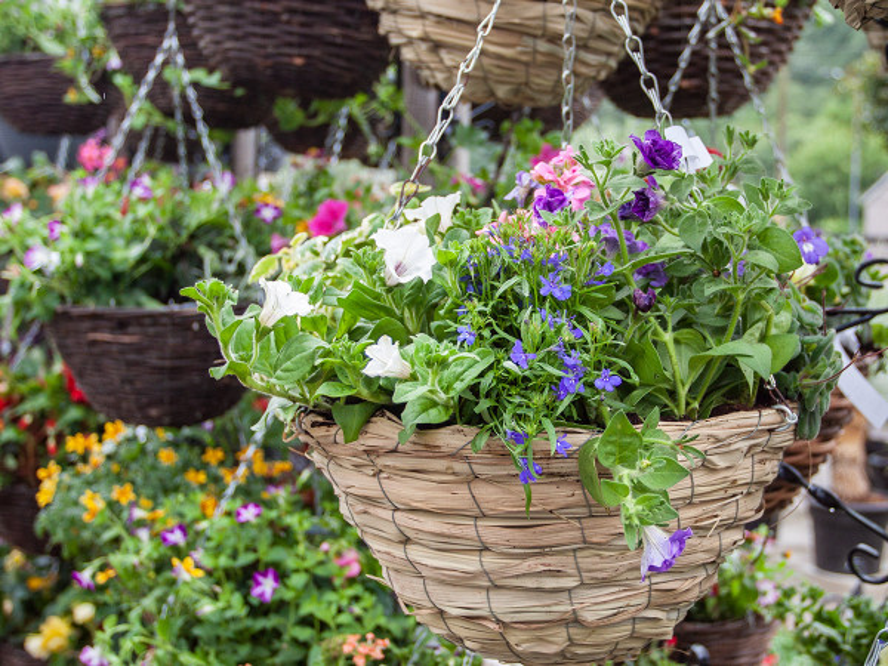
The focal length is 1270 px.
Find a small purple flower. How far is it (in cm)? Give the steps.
Pixel: (657, 151)
Opposite edges: (629, 135), (680, 165)
Span in the image = √((680 − 629)² + (165 − 135)²) = 59 px
True span ≈ 4.8 cm
Distance = focal length × true span / span in the image = 1270 × 4.8 / 59 = 103.3 cm
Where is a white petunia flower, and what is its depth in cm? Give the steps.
Pixel: (406, 255)
Opposite edges: (384, 230), (426, 281)
Span in the image = √((426 − 384)² + (281 − 230)²) = 66 px
True span ≈ 5.6 cm
Distance = focal length × true span / span in the image = 1270 × 5.6 / 66 = 107.8 cm
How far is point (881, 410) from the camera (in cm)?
125.2
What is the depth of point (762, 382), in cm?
111.4
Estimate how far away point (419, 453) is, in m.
1.01
